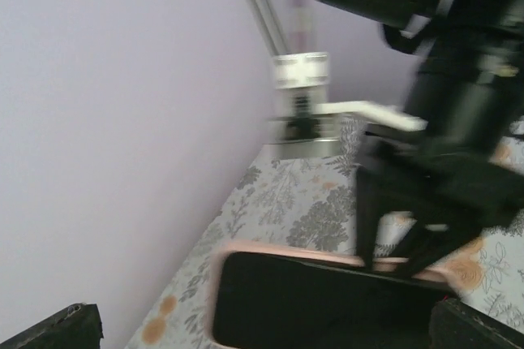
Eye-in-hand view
Give me the depth of the phone case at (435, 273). Roughly is fine. Tell me briefly.

About 21 centimetres from the camera.

Is the phone case positioned to the left or right of the gripper in this frame? Tell me briefly.

Right, that's it.

